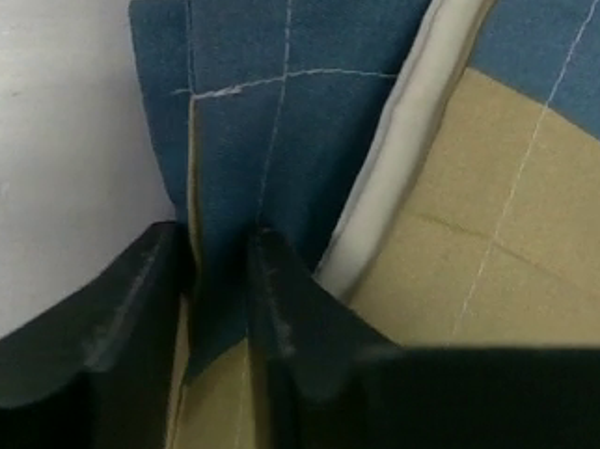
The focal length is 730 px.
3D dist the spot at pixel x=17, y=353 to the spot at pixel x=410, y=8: 9.2 cm.
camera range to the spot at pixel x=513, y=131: 14.4 cm.
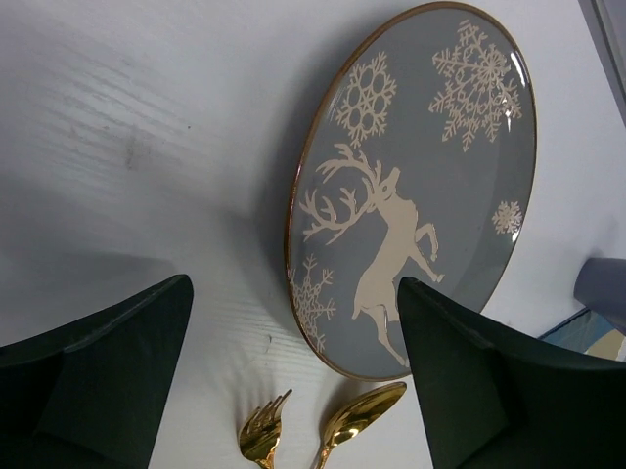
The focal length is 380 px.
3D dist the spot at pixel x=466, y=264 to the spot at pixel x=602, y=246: 34.1 cm.
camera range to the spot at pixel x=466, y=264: 28.2 cm.
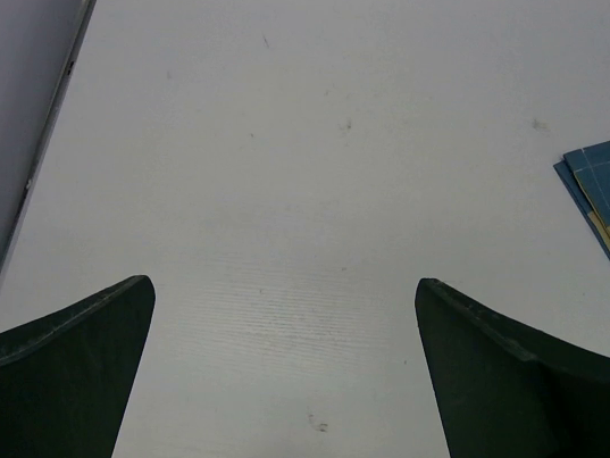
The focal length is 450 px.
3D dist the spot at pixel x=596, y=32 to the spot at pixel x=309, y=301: 43.1 cm.
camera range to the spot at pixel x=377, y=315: 37.5 cm.
